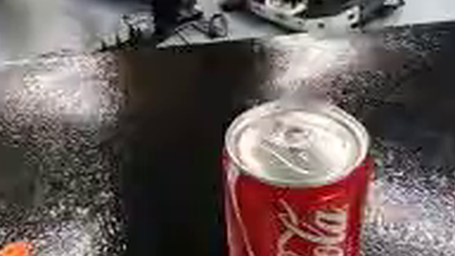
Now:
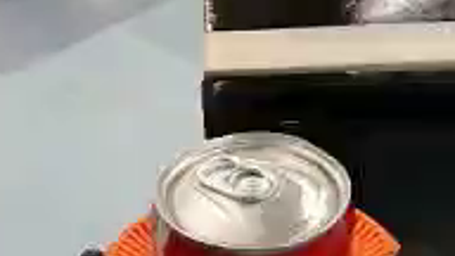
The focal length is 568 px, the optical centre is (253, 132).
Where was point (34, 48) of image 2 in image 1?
out of view
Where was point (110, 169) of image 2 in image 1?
out of view
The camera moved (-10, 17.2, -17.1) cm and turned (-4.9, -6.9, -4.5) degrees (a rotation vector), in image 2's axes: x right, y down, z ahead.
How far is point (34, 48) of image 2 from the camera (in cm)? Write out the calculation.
In image 1: out of view, so can't triangulate
Depth by eye ~ 190.8 cm
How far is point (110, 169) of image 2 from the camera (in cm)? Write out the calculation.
In image 1: out of view, so can't triangulate
Depth by eye ~ 144.8 cm
